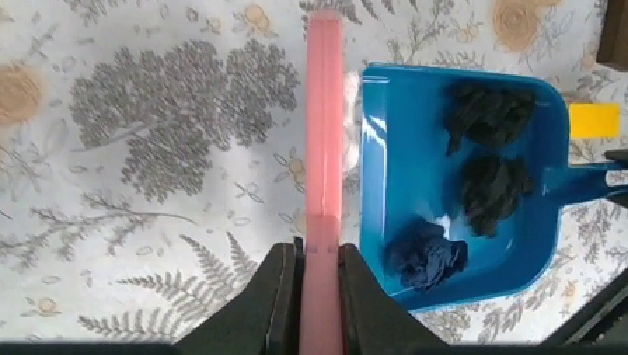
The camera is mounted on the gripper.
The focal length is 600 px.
Along the camera's viewing axis, the point at x=509, y=143 is 30.8 cm out.
The distance from the camera to the point at x=491, y=322 is 45.4 cm.
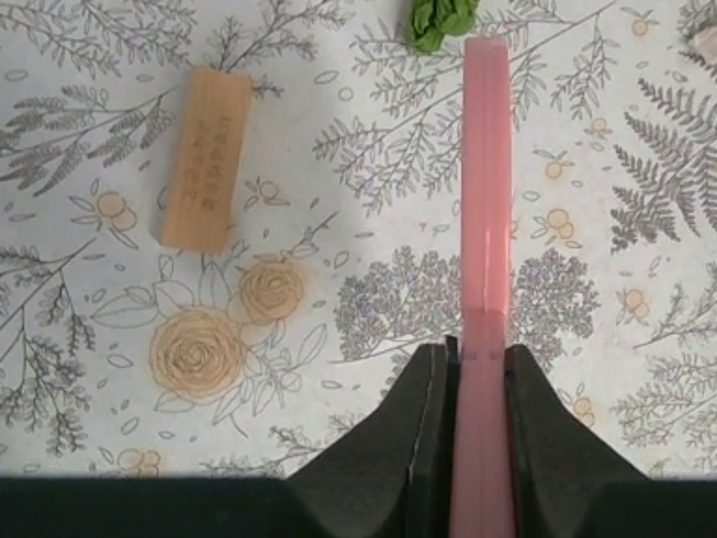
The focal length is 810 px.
Along the camera's viewing axis, the point at x=562, y=42 is 38.4 cm out.
The distance from the camera to the point at x=297, y=70 is 36.2 cm.
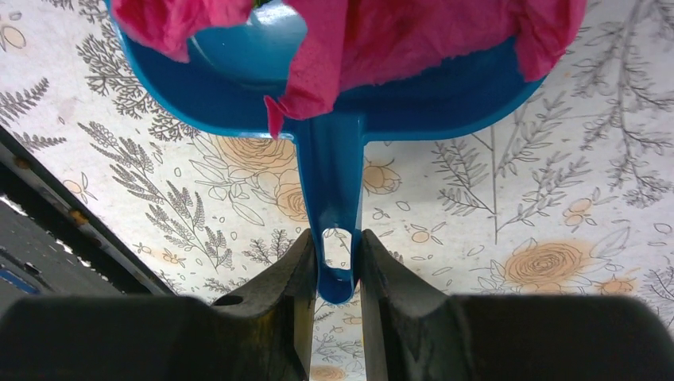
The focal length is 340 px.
Along the camera's viewing axis, the point at x=625, y=158 is 14.5 cm out.
The distance from the camera to the point at x=585, y=192 is 15.9 cm.
